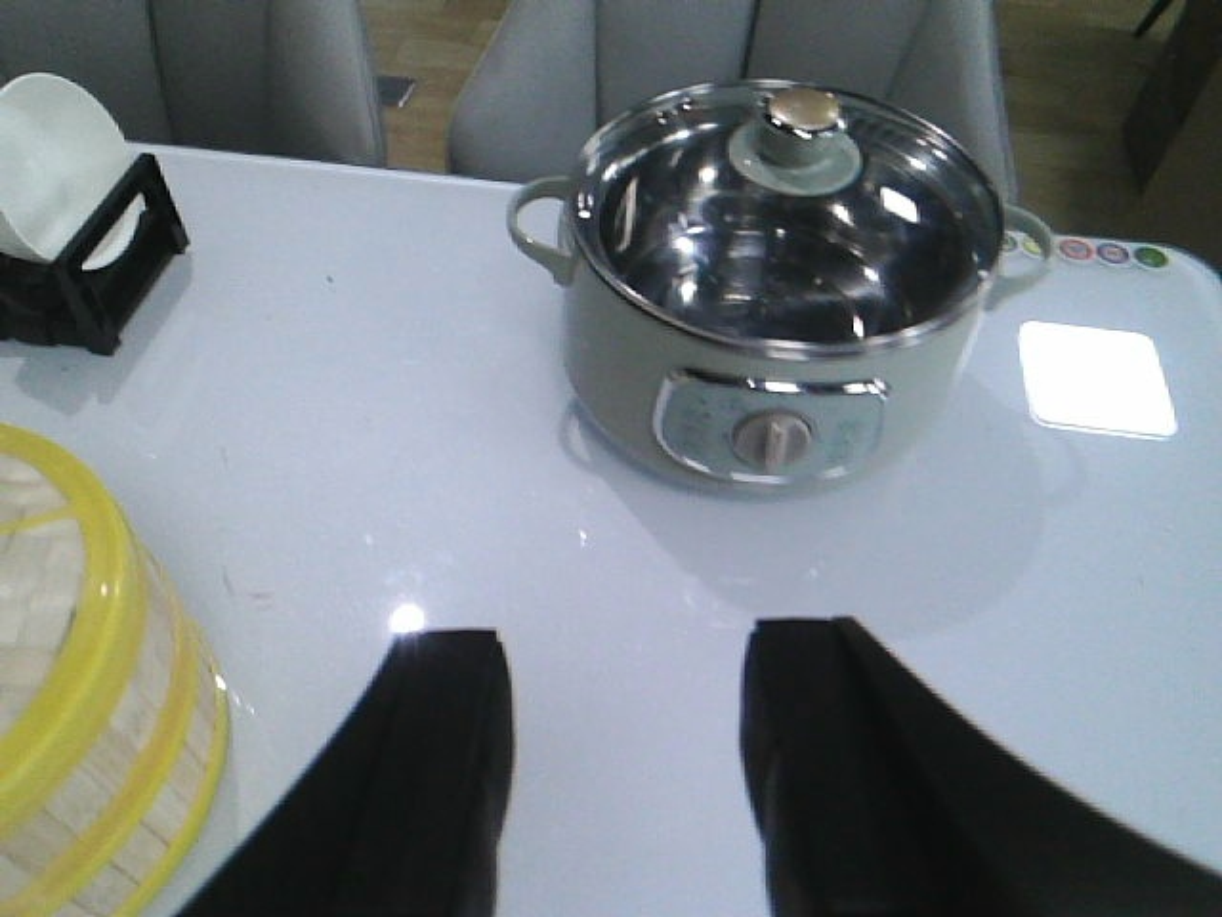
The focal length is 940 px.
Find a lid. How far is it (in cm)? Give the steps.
Position in the image: (766, 186)
Edges: (578, 177), (996, 258)
Span in pixels = √((996 − 578)² + (258 − 177)²) = 426 px
True span ≈ 22.8 cm
Depth = focal length × true span / span in pixels = 940 × 22.8 / 426 = 50.3 cm
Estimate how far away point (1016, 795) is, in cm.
7.7
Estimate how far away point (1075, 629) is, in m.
0.52
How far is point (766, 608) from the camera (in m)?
0.52
